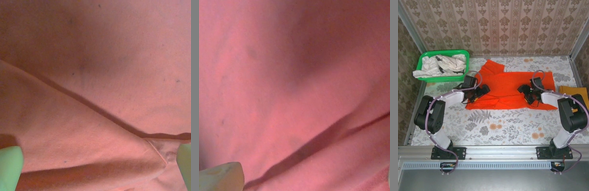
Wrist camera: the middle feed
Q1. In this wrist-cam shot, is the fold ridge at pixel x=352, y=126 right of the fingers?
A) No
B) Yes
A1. B) Yes

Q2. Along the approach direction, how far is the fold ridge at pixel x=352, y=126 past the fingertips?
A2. 0.019m

